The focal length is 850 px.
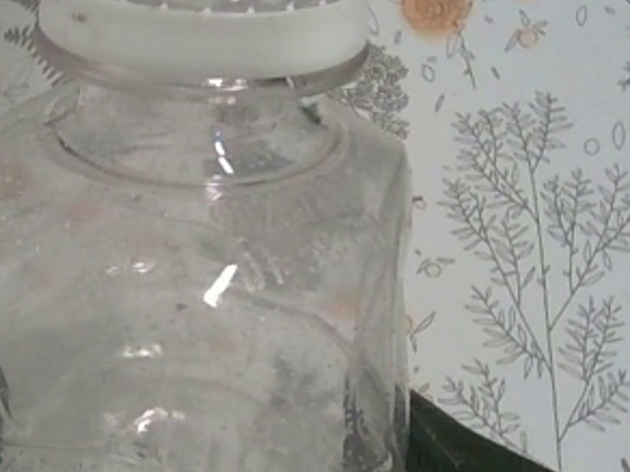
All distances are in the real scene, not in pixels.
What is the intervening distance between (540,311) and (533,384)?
0.030 metres

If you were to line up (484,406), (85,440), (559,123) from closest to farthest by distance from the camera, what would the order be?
(85,440) → (484,406) → (559,123)

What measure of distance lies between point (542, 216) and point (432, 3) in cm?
10.9

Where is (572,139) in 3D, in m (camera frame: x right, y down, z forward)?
(0.105, -0.040, 0.376)

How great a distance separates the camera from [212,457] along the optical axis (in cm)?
8.3

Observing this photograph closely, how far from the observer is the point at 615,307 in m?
0.357

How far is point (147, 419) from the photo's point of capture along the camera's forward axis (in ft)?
0.269

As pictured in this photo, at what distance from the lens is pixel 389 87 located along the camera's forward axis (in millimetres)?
391

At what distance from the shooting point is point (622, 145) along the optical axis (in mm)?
373

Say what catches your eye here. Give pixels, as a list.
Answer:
- white collar ring [206,29]
- clear bottle [162,335]

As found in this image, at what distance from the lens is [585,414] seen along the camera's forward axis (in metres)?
0.348

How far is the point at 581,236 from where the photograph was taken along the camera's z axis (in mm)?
366

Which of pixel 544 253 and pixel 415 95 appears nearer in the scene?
pixel 544 253

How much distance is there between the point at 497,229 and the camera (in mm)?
370

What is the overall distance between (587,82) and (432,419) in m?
0.296

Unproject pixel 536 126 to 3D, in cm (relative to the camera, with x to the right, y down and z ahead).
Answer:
(9.1, -4.6, 37.9)

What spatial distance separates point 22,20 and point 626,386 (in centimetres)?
32.8

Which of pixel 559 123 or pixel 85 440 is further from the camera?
pixel 559 123
